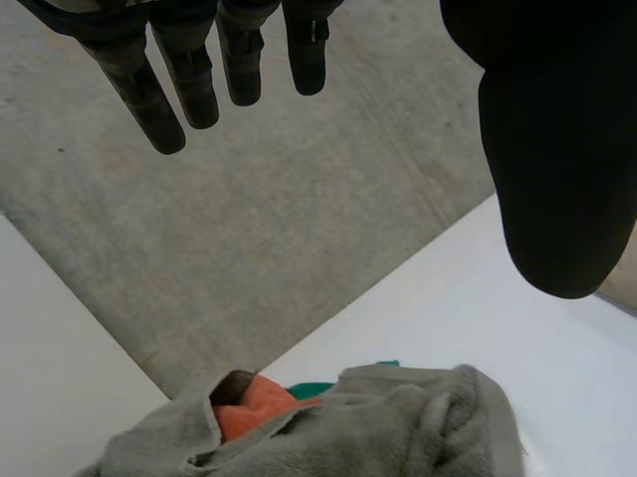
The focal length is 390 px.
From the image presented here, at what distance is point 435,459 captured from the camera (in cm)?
26.4

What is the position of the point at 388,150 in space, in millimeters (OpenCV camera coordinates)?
(119, -157, 671)

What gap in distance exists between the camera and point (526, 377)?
31.8cm

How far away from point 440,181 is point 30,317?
2.119ft

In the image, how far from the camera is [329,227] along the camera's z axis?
2.190ft

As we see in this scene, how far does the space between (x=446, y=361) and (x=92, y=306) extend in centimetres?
52.9

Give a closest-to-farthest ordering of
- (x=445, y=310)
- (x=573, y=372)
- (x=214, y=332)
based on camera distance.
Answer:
(x=573, y=372)
(x=445, y=310)
(x=214, y=332)

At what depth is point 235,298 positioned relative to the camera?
0.650 meters

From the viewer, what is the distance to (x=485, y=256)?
530mm

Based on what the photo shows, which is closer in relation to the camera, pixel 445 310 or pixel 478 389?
pixel 478 389

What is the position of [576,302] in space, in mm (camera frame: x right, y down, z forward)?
(236, 56, 355)

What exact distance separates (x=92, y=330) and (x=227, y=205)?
0.273 m

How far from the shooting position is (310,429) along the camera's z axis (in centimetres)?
32.6

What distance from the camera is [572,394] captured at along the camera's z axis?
28.1 cm

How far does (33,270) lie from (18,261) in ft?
0.071

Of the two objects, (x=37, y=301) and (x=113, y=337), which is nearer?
(x=37, y=301)

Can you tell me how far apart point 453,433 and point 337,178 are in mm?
456

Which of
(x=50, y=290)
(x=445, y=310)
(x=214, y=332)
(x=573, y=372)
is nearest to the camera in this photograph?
(x=573, y=372)

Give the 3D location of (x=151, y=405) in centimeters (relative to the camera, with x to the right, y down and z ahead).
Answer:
(-25.1, 24.6, 58.1)

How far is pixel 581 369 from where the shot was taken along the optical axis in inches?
11.56

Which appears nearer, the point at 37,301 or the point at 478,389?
the point at 478,389

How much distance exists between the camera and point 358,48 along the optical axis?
2.101 ft

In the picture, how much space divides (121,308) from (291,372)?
0.941ft
